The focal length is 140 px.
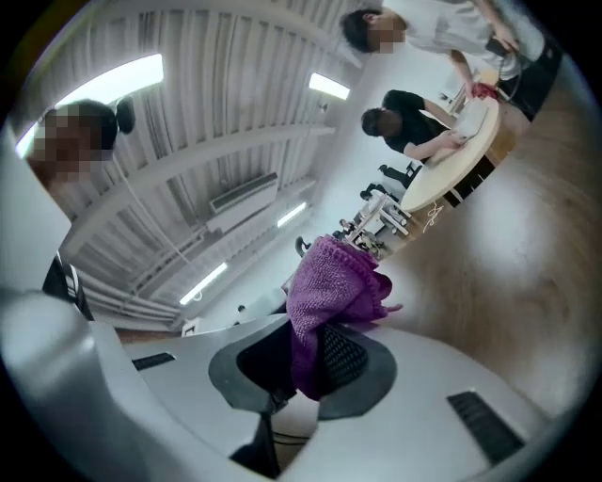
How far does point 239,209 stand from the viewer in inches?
90.14

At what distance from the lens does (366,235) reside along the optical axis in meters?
3.162

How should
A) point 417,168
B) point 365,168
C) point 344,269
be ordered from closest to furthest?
point 344,269, point 417,168, point 365,168

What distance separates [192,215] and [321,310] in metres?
2.566

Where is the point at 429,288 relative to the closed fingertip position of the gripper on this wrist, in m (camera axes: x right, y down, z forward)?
(0.272, 0.040, 0.133)

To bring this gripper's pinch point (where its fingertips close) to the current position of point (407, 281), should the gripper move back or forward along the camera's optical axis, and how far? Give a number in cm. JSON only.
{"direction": "forward", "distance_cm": 22.5}

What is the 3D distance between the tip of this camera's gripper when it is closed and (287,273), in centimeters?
413.5

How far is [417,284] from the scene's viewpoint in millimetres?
286

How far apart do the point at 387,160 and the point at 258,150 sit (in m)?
2.746

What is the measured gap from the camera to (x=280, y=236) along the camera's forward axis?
14.213 ft

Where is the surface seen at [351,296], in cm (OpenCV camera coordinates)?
(2.9, 3.2, 8.5)

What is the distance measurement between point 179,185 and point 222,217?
31.89 inches

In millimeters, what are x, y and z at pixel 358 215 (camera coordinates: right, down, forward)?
(1162, -647, 2926)

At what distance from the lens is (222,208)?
1.972 metres

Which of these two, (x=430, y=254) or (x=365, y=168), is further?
(x=365, y=168)

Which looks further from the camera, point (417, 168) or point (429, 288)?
point (417, 168)

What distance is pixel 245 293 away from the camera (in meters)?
3.604

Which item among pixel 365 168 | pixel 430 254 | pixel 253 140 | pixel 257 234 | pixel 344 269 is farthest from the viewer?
pixel 257 234

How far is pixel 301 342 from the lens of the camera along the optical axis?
0.081 m

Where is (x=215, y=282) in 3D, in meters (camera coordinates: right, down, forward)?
(-2.287, 0.971, 3.244)

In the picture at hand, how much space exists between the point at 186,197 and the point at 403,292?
242.5 centimetres

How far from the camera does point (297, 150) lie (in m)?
2.866

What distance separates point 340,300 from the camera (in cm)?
8.4

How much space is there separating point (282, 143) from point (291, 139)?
233mm

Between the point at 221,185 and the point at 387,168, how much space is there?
3344mm

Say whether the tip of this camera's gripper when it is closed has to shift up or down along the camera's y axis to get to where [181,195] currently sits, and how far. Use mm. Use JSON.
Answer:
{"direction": "up", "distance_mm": 727}
